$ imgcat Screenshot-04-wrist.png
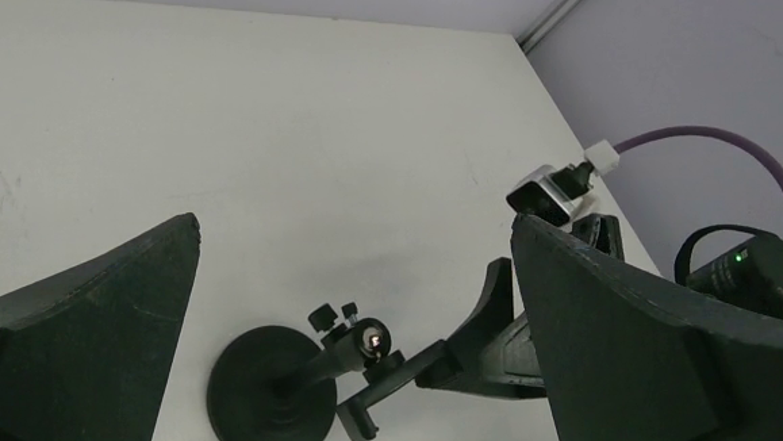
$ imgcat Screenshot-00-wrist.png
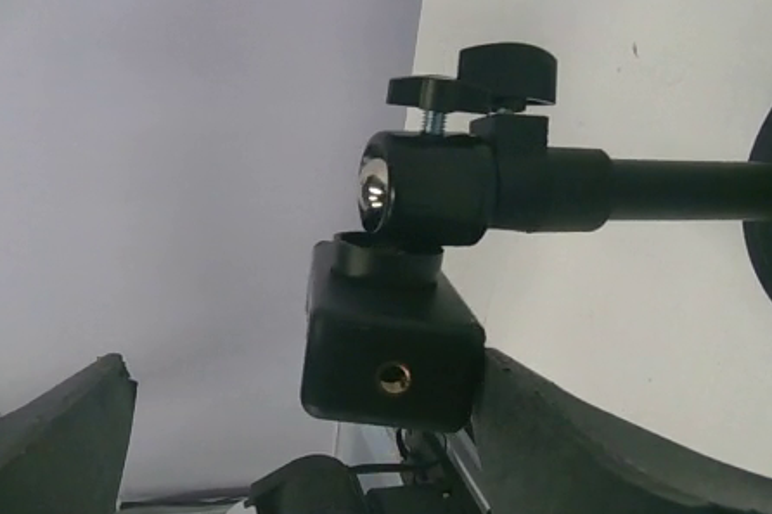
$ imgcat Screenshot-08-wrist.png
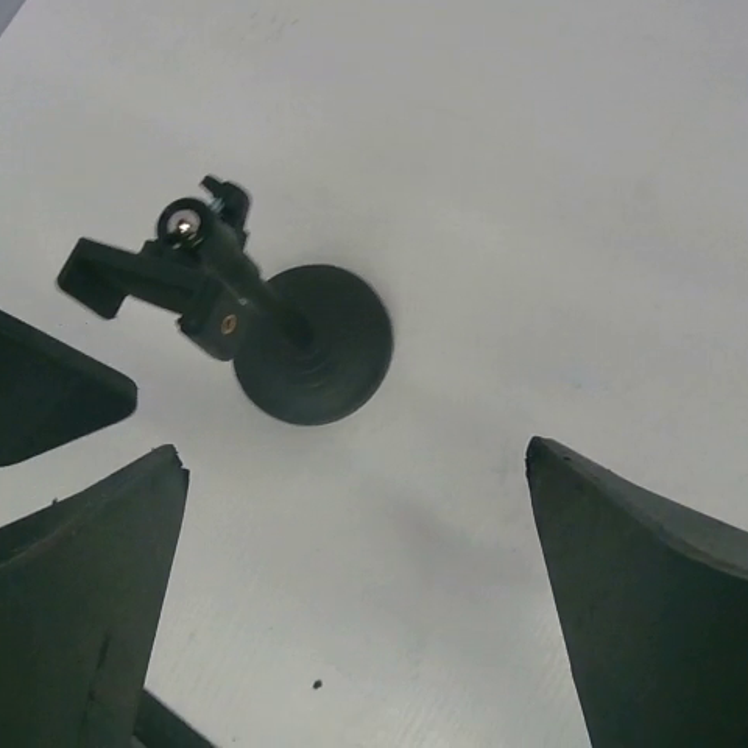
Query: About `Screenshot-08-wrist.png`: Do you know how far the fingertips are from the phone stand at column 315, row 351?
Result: Looks like 25.6 cm.
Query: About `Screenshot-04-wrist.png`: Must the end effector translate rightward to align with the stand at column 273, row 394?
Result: Nope.
